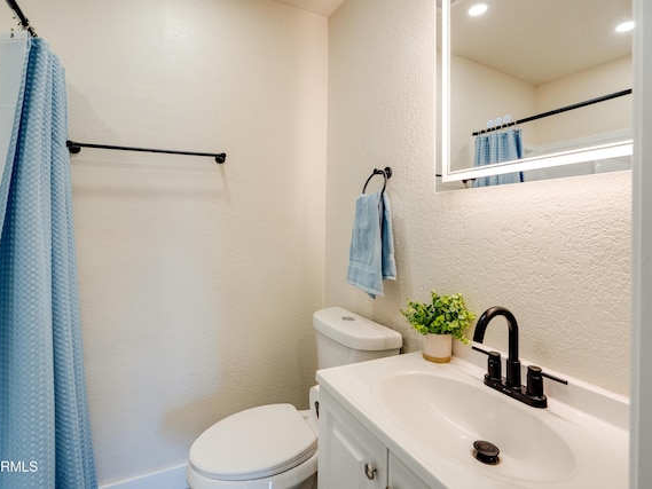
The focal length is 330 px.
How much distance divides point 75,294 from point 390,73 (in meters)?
1.54

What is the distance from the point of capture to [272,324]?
1745mm

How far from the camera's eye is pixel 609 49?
0.75 metres

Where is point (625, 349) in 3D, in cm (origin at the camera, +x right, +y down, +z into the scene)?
(64, 23, 70)

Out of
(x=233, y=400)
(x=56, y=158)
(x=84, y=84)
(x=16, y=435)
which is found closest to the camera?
(x=16, y=435)

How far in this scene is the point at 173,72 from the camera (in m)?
1.53

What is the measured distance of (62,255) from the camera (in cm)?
110

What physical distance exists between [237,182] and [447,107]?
1038mm

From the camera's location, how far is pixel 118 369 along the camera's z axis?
1.45 m

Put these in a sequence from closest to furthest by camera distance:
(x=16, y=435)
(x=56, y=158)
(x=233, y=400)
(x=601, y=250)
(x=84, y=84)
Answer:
(x=601, y=250) → (x=16, y=435) → (x=56, y=158) → (x=84, y=84) → (x=233, y=400)

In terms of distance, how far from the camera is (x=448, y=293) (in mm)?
1105

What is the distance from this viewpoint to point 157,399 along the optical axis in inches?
59.8

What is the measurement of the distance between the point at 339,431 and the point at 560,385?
0.56 meters

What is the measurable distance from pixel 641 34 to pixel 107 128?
1.72 metres

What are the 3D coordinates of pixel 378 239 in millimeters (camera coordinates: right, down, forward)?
(205, -17, 1277)

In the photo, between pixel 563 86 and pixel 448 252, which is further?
pixel 448 252

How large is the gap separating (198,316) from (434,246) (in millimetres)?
1154

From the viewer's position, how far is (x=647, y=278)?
287 millimetres

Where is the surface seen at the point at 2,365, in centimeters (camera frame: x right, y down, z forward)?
(-96, 36, 95)

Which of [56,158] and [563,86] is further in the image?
[56,158]

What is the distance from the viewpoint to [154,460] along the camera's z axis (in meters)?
1.51

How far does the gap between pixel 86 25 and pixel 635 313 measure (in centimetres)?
197

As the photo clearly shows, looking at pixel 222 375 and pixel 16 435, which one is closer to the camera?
pixel 16 435
